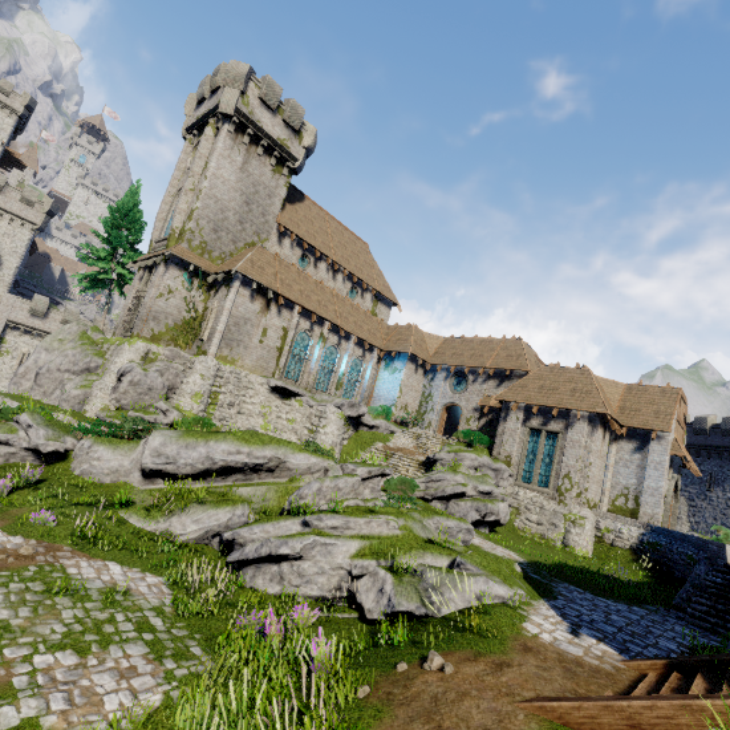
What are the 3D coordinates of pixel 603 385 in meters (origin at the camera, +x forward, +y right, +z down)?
(28.06, 15.73, 1.36)

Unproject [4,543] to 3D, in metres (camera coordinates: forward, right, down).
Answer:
(10.42, -8.86, 4.39)

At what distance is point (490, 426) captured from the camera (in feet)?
105

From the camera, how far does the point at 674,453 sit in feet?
79.6

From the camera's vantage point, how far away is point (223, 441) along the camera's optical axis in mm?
16192

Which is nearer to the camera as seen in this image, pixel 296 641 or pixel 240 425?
pixel 296 641

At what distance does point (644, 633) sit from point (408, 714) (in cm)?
758

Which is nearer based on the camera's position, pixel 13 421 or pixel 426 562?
pixel 426 562

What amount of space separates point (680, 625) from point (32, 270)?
10137 cm

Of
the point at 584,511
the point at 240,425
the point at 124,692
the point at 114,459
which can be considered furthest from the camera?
the point at 240,425

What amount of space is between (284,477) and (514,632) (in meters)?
10.6

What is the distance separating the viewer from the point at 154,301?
2667 centimetres

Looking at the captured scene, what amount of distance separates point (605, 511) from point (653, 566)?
3.90 meters

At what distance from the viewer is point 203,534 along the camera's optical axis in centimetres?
1392

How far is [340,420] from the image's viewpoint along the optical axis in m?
26.9

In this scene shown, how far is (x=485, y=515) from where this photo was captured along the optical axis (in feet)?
66.8

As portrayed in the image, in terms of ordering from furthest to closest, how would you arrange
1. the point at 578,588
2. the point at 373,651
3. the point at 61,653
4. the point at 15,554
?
the point at 578,588
the point at 15,554
the point at 373,651
the point at 61,653

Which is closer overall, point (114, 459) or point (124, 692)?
point (124, 692)

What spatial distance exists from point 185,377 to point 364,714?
878 inches

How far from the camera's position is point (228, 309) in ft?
87.7

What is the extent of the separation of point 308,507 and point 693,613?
12.4 meters

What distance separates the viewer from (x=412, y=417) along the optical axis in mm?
33706

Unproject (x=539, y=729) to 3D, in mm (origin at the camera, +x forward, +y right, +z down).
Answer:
(5668, 2334, 4876)
